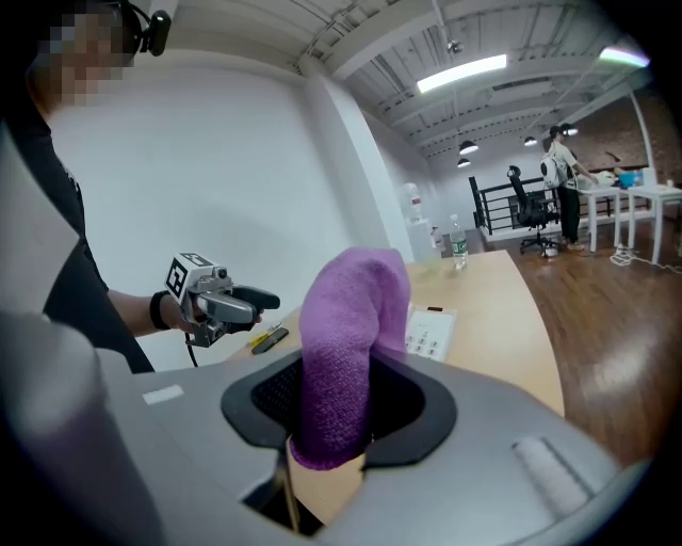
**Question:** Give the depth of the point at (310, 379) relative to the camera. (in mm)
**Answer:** 77

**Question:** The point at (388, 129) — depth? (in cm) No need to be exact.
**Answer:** 301

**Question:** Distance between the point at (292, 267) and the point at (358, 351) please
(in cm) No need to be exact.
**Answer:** 87

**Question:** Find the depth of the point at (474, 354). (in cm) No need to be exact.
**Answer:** 27

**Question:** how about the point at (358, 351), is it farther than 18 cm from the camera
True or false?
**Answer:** false

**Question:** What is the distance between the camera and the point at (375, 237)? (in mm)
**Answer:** 1362

